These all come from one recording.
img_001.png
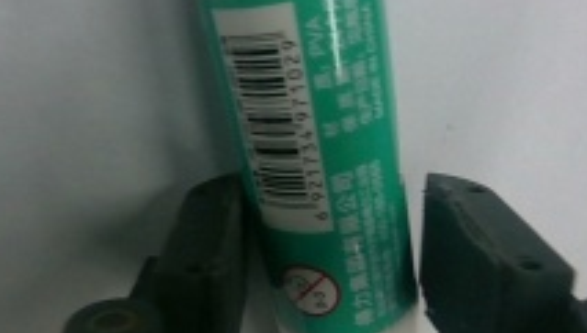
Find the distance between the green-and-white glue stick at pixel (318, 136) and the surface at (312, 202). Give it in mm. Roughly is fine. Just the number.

10

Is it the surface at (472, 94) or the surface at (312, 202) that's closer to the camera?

surface at (312, 202)

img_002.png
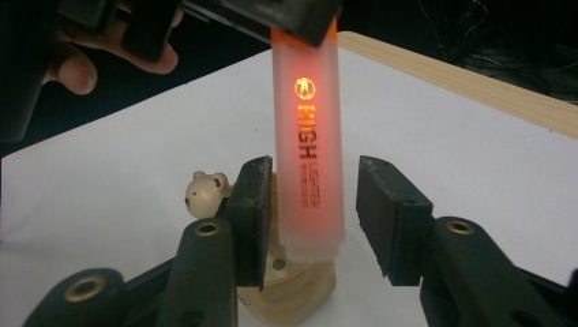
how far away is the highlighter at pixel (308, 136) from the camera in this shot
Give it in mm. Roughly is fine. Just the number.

105

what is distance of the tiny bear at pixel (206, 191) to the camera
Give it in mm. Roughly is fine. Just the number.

154

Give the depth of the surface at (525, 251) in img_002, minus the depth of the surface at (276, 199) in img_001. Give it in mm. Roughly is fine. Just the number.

136

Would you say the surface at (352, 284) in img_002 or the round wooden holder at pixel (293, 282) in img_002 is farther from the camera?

surface at (352, 284) in img_002

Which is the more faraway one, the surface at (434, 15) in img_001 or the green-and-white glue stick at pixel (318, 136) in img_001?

surface at (434, 15) in img_001

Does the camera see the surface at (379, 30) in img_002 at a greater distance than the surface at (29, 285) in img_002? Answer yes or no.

yes

